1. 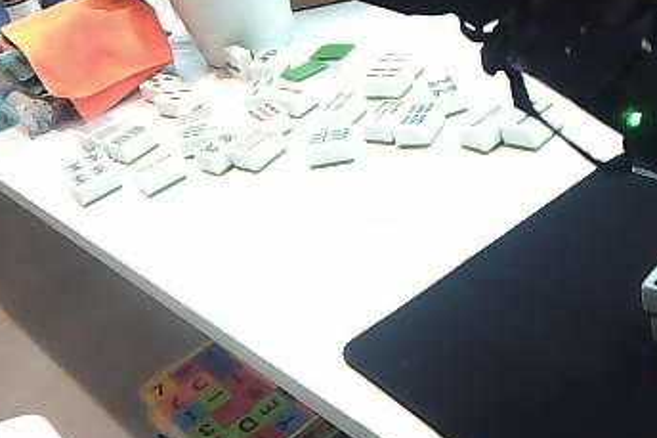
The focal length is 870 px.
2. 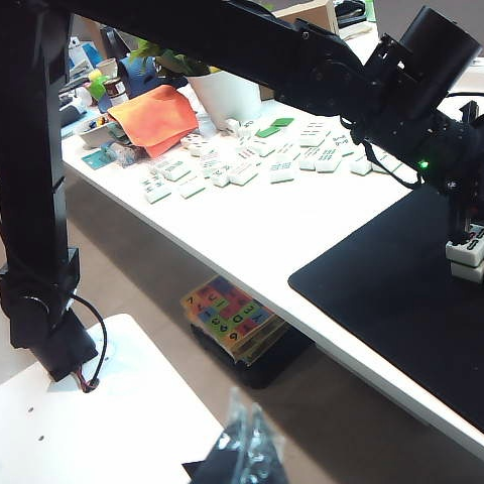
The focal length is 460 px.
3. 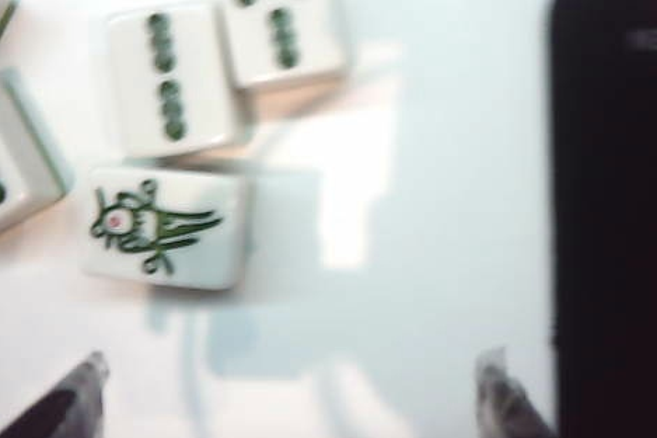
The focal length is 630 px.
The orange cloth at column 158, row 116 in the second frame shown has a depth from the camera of 101.4 centimeters.
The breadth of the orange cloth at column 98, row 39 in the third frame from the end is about 15.9 centimeters.
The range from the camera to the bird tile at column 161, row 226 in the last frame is 18.2 centimeters.
